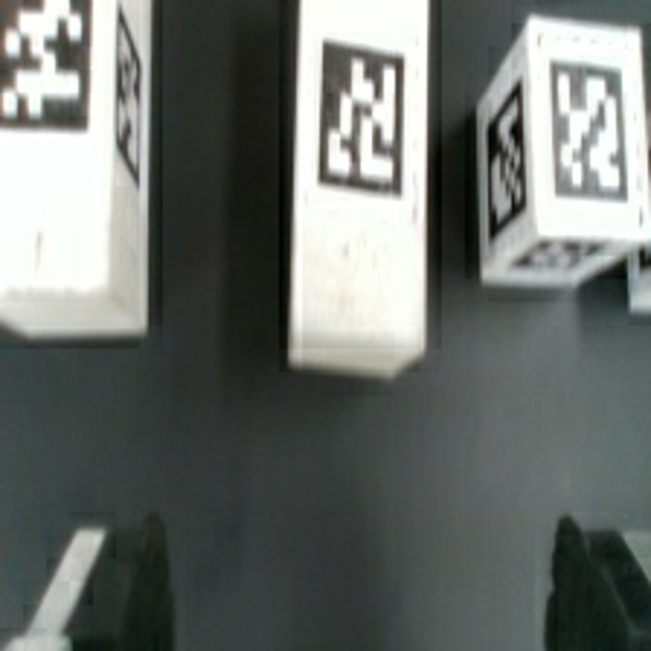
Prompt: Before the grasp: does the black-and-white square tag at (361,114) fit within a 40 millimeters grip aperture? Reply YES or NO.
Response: YES

